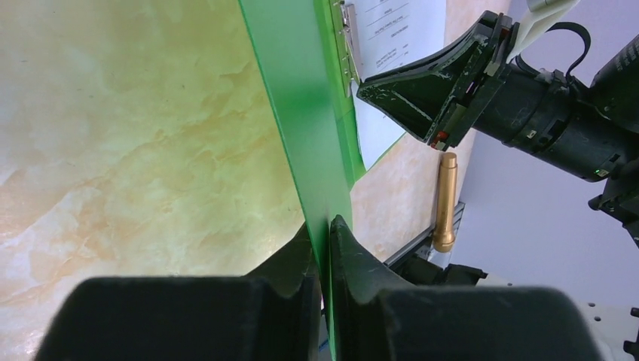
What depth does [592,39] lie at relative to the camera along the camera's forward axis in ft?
1.983

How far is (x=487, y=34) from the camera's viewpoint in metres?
0.230

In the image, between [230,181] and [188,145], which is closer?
[188,145]

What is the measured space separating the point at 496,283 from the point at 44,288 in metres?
0.587

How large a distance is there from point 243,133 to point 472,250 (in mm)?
801

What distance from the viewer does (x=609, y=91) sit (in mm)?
206

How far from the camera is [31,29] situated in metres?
0.147

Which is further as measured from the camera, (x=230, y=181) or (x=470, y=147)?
(x=470, y=147)

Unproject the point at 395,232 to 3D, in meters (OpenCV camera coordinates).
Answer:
(0.122, 0.090, 0.558)

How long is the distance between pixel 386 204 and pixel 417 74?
25.5 centimetres

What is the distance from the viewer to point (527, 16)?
0.694ft

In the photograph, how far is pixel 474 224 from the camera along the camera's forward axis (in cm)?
84.7

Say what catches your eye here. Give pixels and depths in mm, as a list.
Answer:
- wooden handle (447, 198): 641 mm

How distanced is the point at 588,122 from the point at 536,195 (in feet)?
1.927

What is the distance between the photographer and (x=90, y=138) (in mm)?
177

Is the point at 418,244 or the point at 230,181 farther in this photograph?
the point at 418,244

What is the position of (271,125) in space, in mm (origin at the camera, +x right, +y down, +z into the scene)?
(-45, -46, 272)

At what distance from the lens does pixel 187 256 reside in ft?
0.817
